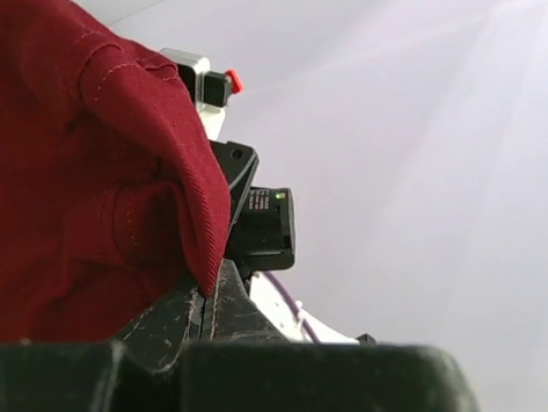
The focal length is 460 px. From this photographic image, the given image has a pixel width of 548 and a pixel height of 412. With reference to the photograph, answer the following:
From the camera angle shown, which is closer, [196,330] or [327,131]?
[196,330]

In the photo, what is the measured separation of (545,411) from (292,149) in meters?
0.657

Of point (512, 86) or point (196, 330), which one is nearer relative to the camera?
point (196, 330)

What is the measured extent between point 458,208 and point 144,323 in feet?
2.740

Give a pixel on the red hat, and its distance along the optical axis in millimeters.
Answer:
(19, 166), 165 millimeters

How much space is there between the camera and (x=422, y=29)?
2.744 ft

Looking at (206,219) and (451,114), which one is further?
(451,114)

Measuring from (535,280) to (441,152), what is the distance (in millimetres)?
273

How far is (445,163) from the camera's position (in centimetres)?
84.3

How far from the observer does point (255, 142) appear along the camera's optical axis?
3.012 feet

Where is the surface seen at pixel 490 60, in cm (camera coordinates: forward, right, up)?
(81.5, 36.8, 24.7)

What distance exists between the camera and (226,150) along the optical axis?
30.1cm

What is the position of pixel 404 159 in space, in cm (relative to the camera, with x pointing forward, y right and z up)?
(85.6, 23.7, 8.4)

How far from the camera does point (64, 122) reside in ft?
0.495

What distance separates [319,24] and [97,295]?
0.827 metres

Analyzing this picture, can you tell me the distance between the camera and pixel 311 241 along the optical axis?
0.899 meters

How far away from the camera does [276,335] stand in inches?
3.32

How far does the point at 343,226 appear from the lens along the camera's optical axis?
2.907ft
